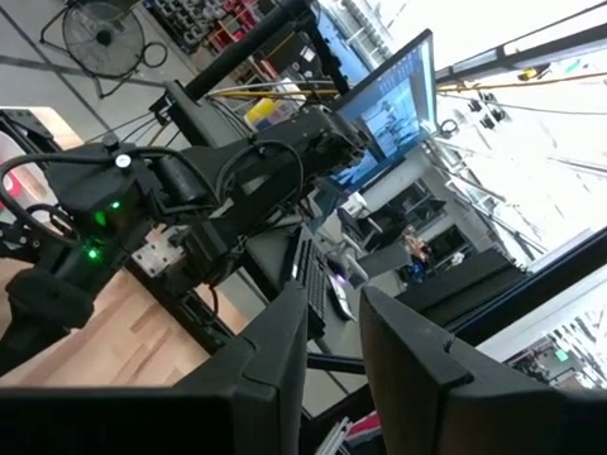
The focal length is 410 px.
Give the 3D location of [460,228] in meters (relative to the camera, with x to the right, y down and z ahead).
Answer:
(1.839, 0.008, 4.818)

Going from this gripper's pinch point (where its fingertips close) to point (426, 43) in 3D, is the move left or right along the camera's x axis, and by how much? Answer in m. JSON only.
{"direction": "right", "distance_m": 0.261}

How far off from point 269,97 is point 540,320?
3267 millimetres

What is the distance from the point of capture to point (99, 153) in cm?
37.5

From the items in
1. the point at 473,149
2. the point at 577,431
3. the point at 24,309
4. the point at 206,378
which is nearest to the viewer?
the point at 577,431

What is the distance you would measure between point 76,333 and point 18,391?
0.556 metres

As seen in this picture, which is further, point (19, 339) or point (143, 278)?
point (143, 278)

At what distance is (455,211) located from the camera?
15.835ft

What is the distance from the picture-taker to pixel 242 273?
3.276ft

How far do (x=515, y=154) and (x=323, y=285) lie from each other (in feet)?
14.023

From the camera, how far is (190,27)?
4109mm

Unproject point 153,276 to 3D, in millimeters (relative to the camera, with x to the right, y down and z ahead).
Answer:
(-253, 82, 683)

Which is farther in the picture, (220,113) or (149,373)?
(220,113)

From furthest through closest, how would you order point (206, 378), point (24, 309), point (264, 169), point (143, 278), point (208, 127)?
1. point (208, 127)
2. point (143, 278)
3. point (264, 169)
4. point (24, 309)
5. point (206, 378)

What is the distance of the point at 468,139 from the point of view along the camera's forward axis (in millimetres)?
4786

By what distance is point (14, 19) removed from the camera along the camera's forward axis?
271.8 centimetres

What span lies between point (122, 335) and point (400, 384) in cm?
58.0

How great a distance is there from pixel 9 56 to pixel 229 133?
2.203m

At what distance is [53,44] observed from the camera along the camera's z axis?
2.924 metres

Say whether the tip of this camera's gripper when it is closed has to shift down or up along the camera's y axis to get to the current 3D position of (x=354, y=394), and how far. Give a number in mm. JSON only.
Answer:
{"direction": "down", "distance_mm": 275}

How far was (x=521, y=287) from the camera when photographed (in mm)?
633

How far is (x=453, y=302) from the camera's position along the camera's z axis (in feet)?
11.700

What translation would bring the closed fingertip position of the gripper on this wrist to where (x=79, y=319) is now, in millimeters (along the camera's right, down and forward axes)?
(-205, 60, 242)

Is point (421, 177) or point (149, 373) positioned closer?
point (149, 373)

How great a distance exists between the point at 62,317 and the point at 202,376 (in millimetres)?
346

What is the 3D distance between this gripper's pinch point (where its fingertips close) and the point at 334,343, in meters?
0.924

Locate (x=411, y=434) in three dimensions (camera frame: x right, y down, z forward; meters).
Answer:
(0.019, 0.036, 0.071)
